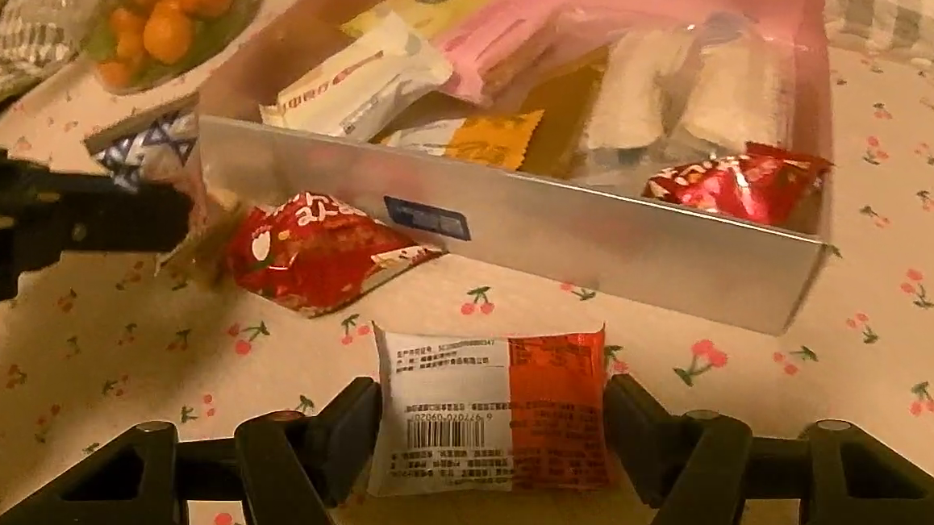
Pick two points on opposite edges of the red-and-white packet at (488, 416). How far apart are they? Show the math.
True size ~ 3.7 cm
Opposite edges: (488, 339), (488, 491)
Size in the image = 491 - 339 = 152 px
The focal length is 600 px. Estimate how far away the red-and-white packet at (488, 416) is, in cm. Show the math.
Depth = focal length * true size / size in the image = 600 * 3.7 / 152 = 14.6 cm
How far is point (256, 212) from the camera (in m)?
0.196
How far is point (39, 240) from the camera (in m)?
0.116
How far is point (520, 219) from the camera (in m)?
0.187
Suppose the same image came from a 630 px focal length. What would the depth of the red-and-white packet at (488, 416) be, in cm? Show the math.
Depth = focal length * true size / size in the image = 630 * 3.7 / 152 = 15.3 cm
